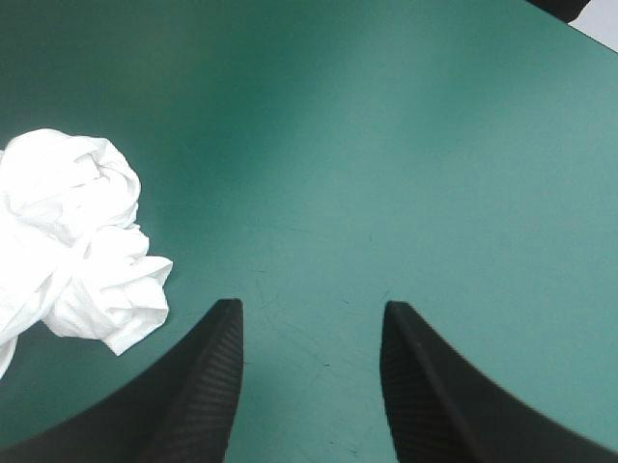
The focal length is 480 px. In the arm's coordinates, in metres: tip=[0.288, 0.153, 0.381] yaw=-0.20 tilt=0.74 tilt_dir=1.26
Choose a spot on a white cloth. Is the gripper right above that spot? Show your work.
White cloth: at (78, 272)
Spot straight below the gripper: (268, 374)
Gap right in the image ≈ -0.160 m
Gap up in the image ≈ 0.077 m
Image right, in the arm's axes = (cos(yaw), sin(yaw)) = (cos(-0.20), sin(-0.20)) = (0.980, -0.199)
Image up, in the arm's axes = (-sin(yaw), cos(yaw)) = (0.199, 0.980)
Move = gap right × image right + gap up × image up = -0.160 × (0.980, -0.199) + 0.077 × (0.199, 0.980) = (-0.141, 0.107) m
New position = tip + move = (0.288, 0.153) + (-0.141, 0.107) = (0.147, 0.260) m
Length of the move = √((-0.141)² + 0.107²) = 0.177 m
Lined up (within 0.02 m)? 0.177 ≥ 0.02, so no
